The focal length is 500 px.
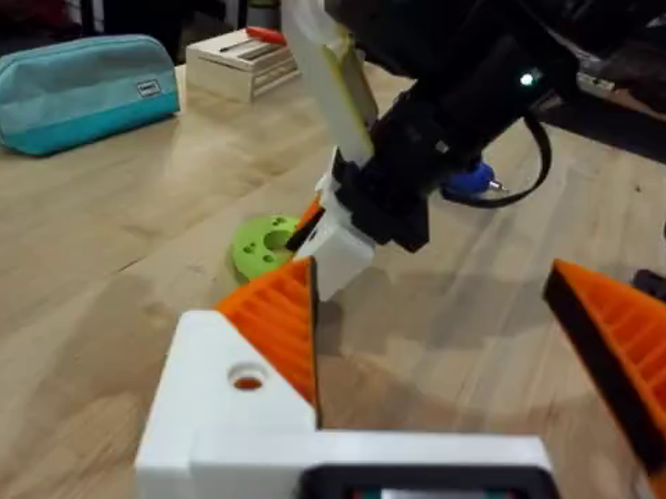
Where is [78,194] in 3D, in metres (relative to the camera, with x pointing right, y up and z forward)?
(-0.245, 0.053, 0.476)

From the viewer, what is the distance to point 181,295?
15.54 inches

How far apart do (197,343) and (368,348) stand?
285 mm

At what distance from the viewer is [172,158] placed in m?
0.566

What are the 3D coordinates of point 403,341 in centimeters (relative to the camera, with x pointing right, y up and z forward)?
(5.5, -7.3, 40.2)

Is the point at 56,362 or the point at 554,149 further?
the point at 554,149

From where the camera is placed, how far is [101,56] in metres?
0.535

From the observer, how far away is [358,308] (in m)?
0.424

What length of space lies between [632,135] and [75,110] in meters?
1.095

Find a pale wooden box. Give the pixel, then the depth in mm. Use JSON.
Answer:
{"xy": [235, 58], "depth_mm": 705}

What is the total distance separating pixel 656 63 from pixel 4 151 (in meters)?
1.470

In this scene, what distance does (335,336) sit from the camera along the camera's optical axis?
39.2 centimetres

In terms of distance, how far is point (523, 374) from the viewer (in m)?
0.399

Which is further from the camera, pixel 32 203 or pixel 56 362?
pixel 32 203

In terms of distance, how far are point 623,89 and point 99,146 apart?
1.206 metres

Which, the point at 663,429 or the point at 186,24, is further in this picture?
the point at 186,24

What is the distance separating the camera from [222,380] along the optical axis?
106 millimetres

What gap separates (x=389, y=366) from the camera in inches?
14.86
